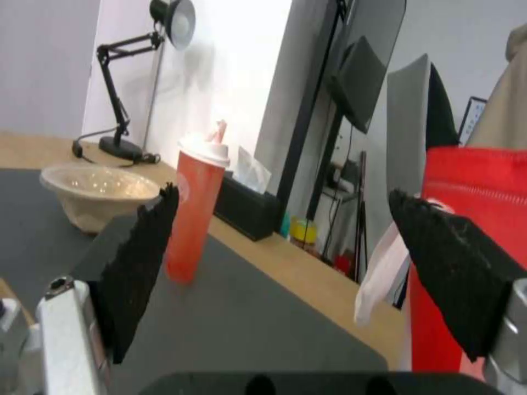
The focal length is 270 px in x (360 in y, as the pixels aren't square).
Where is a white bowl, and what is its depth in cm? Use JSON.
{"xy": [90, 209], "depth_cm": 46.0}
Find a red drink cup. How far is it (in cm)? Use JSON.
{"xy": [203, 161], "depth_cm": 41.3}
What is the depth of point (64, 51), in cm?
116.7
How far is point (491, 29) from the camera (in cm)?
207.5
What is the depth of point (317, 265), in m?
0.766
